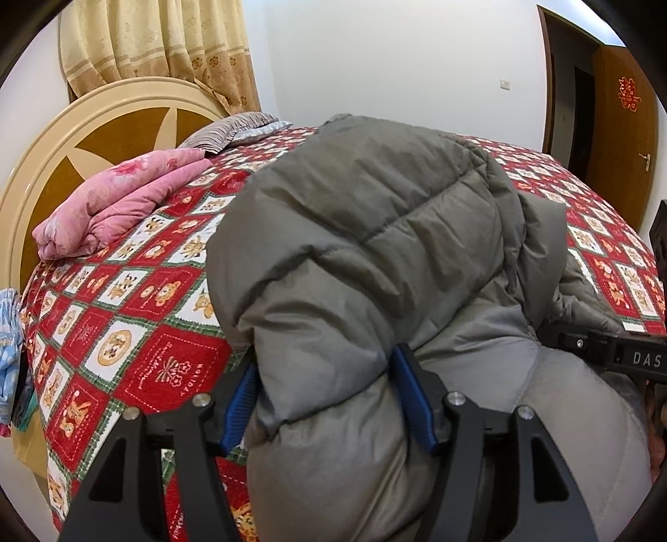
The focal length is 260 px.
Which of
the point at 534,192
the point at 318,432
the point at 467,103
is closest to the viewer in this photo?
the point at 318,432

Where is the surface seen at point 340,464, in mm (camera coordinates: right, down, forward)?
(5, 57, 67)

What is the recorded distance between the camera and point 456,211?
108 millimetres

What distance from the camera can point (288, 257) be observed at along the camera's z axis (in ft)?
0.292

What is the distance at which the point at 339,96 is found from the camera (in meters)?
1.771

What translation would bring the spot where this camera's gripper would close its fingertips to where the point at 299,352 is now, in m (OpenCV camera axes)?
(-0.009, -0.012, -0.048)

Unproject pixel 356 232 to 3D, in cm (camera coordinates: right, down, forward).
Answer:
(1.2, -2.0, 9.6)

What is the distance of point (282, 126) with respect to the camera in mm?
1238

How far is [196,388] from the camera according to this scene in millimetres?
165

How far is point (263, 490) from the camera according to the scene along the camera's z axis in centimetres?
6.6

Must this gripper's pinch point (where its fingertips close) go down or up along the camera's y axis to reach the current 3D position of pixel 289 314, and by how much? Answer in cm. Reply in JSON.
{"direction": "up", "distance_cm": 2.5}

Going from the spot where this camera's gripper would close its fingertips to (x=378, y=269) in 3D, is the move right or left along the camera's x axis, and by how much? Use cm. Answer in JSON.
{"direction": "right", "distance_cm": 2.0}

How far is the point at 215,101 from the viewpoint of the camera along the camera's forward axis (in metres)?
1.158

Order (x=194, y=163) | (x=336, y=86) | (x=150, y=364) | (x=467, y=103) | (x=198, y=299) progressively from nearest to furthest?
(x=150, y=364)
(x=198, y=299)
(x=194, y=163)
(x=467, y=103)
(x=336, y=86)

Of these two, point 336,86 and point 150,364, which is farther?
point 336,86

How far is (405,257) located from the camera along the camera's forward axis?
9.9 cm

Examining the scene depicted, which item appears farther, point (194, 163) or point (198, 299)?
point (194, 163)

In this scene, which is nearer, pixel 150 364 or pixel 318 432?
pixel 318 432

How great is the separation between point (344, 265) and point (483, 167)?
113 millimetres

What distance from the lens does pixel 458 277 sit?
0.358ft

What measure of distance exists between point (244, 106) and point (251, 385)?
1.900m

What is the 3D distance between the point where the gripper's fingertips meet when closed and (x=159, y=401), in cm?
14.3

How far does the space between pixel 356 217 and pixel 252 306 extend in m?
0.051

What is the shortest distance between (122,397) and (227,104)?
1721mm

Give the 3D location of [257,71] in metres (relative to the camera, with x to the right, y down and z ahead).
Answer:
(-0.561, -1.738, 1.479)

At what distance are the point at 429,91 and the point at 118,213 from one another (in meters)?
2.222

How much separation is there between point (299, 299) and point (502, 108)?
244.1cm
